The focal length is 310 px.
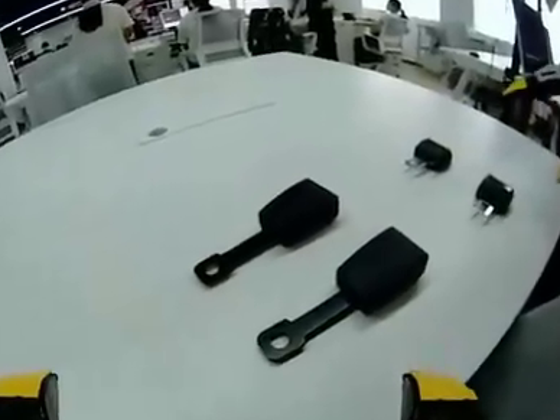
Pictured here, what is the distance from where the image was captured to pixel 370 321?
24.1 cm

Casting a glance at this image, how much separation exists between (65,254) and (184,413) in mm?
258

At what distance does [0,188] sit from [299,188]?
667 mm

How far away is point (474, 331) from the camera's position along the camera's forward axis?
221 millimetres

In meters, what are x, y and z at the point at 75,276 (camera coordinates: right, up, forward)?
(-0.229, -0.075, 0.286)

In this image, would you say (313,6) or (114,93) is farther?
(313,6)

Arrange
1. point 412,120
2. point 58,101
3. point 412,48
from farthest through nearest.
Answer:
point 412,48
point 58,101
point 412,120

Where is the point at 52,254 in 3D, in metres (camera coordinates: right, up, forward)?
(-0.289, -0.055, 0.312)

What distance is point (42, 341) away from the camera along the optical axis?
21.6cm

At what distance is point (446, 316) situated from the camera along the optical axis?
9.31 inches

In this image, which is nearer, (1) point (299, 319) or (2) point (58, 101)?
(1) point (299, 319)

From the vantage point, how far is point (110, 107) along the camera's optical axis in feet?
2.628

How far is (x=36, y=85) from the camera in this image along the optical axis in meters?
0.852

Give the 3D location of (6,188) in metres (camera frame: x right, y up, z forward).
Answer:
(-0.594, 0.059, 0.475)

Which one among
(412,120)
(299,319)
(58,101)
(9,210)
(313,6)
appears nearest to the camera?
(299,319)

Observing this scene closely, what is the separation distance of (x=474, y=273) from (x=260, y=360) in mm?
230

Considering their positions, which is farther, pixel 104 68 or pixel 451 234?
pixel 104 68

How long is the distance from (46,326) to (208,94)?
2.196ft

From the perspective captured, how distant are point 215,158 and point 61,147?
0.455 meters

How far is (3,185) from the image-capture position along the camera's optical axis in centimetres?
48.9

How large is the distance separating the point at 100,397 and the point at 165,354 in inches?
2.76

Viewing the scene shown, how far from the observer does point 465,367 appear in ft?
0.646

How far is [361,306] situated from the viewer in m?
0.232
